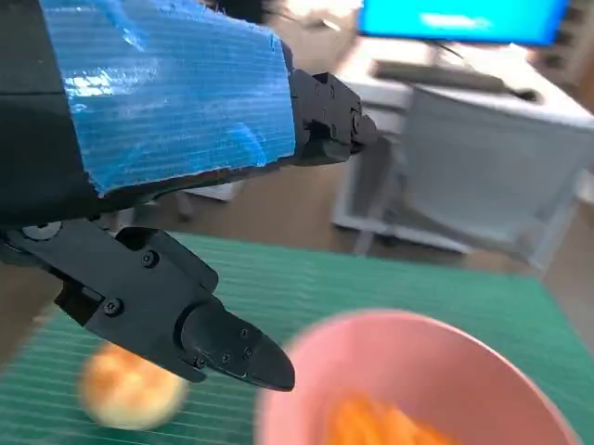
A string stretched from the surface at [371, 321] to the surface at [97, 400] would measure two hundred twenty-three millimetres.
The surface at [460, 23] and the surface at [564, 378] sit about nine hundred seventy-three millimetres from each other.
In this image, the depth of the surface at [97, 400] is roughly two hundred seventy-seven millimetres.
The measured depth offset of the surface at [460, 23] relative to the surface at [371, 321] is seven hundred five millimetres.
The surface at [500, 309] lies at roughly four hundred fifty-two millimetres from the camera.
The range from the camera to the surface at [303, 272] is four hundred seventy-five millimetres.
